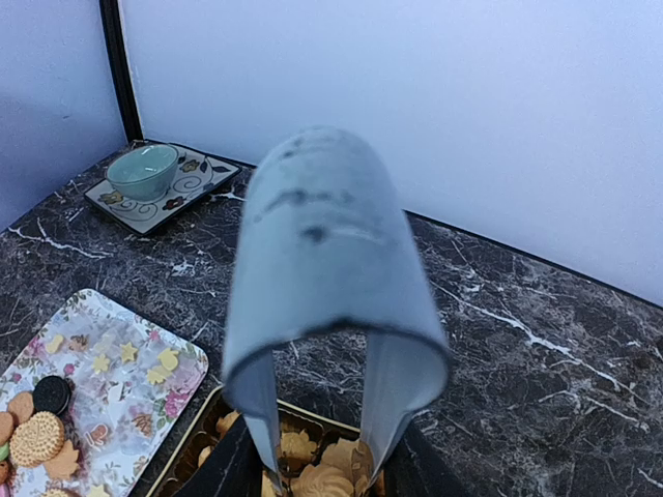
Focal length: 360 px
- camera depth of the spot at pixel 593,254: 16.7 inches
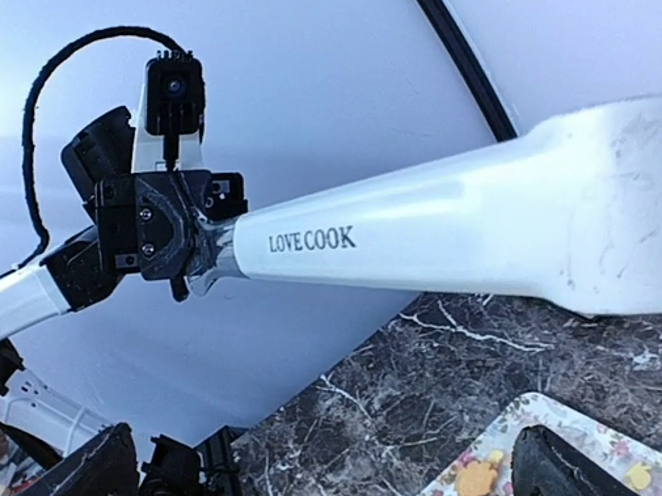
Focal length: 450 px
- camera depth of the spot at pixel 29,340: 23.2 inches
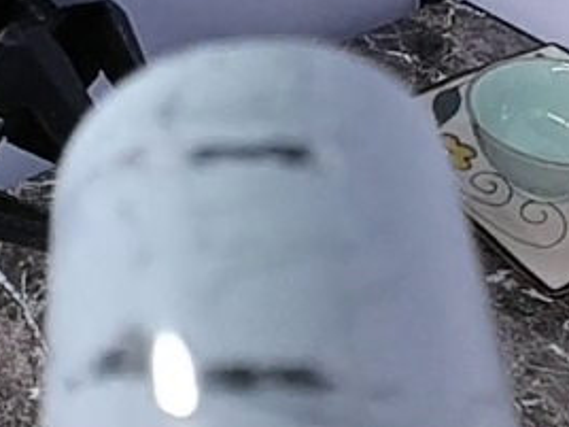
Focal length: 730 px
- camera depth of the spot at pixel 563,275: 16.2 inches
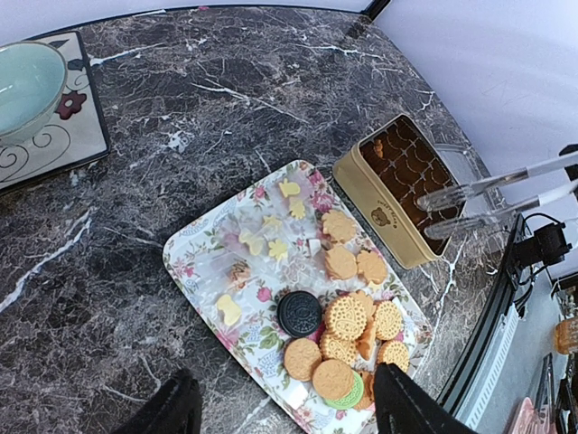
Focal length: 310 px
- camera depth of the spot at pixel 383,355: 12.5 inches
